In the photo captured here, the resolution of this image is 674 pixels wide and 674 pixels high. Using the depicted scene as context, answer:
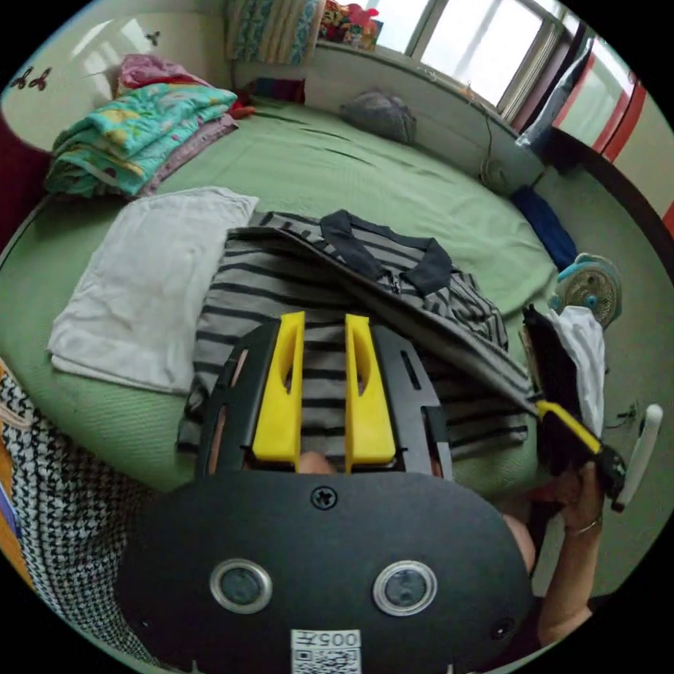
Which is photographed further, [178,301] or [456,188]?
[456,188]

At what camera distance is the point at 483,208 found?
0.84m

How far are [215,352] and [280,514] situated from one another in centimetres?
22.5

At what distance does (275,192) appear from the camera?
1.435ft

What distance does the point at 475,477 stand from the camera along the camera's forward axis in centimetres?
30.0

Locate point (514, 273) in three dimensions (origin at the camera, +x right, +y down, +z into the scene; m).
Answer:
(0.620, -0.214, 0.613)

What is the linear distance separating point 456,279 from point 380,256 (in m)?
0.19

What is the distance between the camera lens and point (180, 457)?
8.38 inches

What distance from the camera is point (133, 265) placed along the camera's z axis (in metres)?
0.27

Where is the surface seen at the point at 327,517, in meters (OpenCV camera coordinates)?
(-0.002, 0.045, 0.045)

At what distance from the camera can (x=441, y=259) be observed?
45.9 centimetres

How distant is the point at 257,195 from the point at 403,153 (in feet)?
3.04

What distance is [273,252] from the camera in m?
0.31

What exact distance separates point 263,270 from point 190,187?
14.42 inches

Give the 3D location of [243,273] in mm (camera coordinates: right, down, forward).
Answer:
(-131, -89, 289)

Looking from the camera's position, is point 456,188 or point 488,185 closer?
point 456,188

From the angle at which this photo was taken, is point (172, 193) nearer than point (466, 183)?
Yes

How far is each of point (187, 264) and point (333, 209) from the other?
0.33m

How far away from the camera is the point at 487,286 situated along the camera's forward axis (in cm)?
51.5

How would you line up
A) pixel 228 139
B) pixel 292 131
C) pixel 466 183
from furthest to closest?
pixel 466 183 → pixel 292 131 → pixel 228 139

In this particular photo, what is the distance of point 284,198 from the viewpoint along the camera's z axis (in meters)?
0.43

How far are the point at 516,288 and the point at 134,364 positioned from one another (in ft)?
3.05

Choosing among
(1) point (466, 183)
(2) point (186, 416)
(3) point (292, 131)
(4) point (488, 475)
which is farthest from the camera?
(1) point (466, 183)
